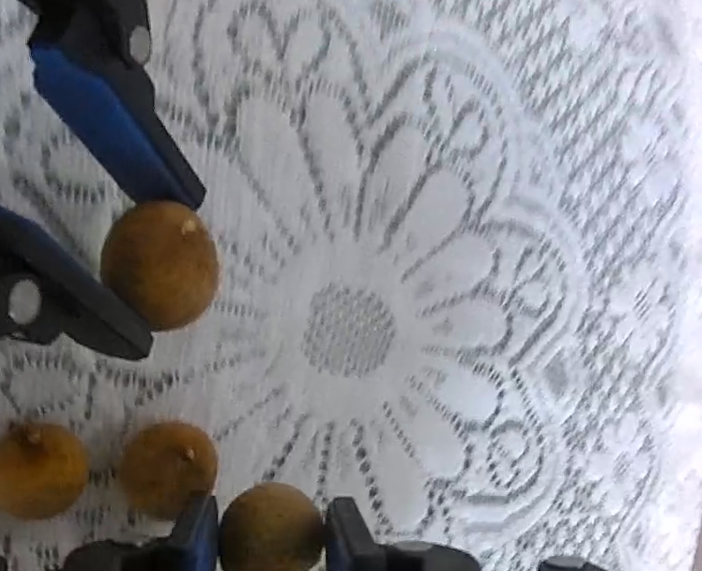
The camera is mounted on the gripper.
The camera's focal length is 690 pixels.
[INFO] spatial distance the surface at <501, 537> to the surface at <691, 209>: 8.5 inches.
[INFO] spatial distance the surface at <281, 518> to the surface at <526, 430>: 6.1 inches.
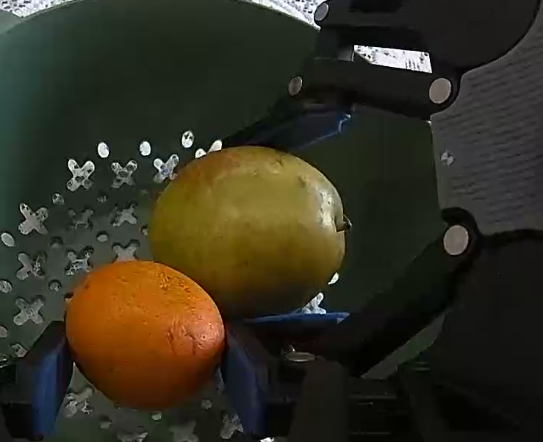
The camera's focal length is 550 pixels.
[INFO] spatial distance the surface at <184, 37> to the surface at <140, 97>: 1.4 inches.
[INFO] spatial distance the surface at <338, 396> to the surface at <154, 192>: 7.1 inches.
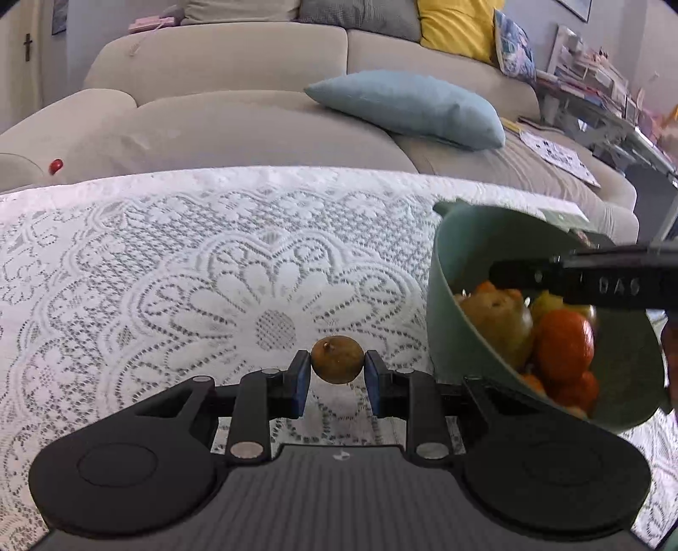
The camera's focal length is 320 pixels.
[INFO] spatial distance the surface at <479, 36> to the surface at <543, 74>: 17.6 inches.
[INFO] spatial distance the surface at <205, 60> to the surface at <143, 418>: 45.7 inches.
